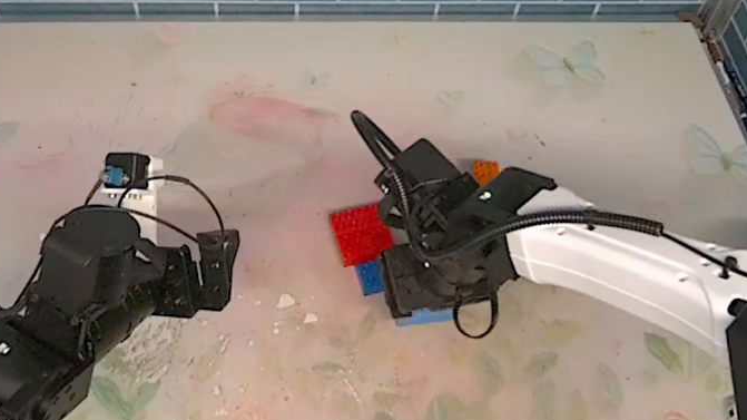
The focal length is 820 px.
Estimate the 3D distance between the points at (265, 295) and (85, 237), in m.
0.402
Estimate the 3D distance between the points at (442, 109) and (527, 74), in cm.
14.8
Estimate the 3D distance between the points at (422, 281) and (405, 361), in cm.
16.5
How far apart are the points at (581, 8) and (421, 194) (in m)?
0.690
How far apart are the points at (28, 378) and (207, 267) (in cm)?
19.1
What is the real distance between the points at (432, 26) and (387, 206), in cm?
57.5
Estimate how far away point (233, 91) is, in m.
1.147
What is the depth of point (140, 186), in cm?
69.3
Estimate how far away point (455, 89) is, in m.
1.154
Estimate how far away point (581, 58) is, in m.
1.206
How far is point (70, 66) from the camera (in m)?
1.186
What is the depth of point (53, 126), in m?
1.106
